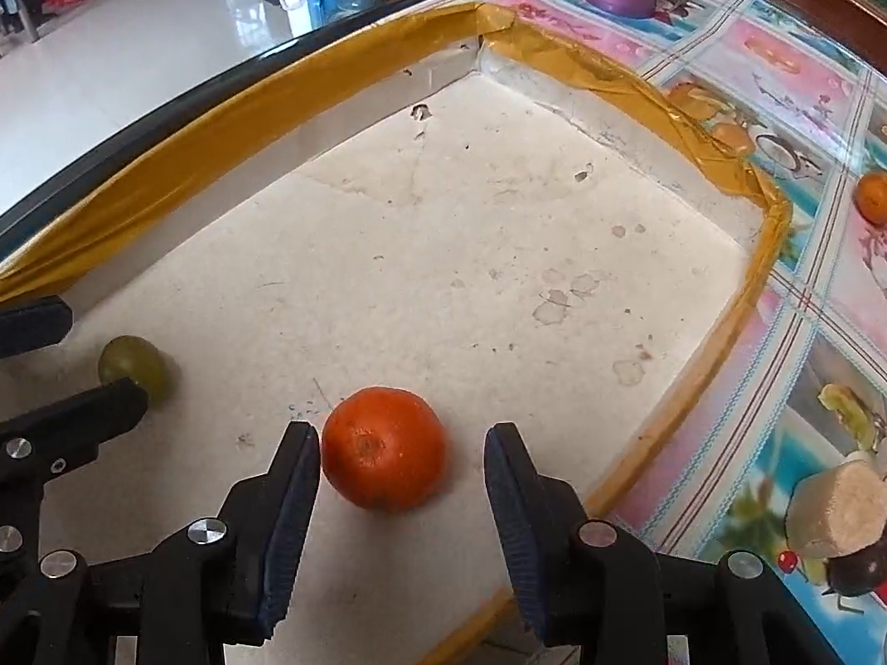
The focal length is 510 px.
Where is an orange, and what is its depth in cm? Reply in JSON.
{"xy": [384, 449], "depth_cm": 12.9}
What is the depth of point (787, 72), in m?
0.286
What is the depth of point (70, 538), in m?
0.137
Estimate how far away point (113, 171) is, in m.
0.244
